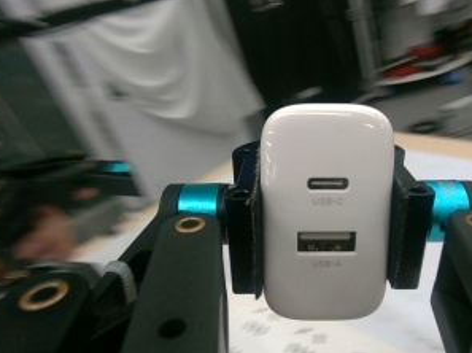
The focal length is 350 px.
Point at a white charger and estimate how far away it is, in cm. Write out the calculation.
Pixel: (326, 145)
Edges: (326, 105), (326, 318)
Size in pixels = 318 − 105 = 213 px
True size ≈ 5.9 cm
Depth = focal length × true size ÷ size in pixels = 350 × 5.9 ÷ 213 = 9.7 cm
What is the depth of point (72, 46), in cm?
157.6
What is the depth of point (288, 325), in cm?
24.7
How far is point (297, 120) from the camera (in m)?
0.09
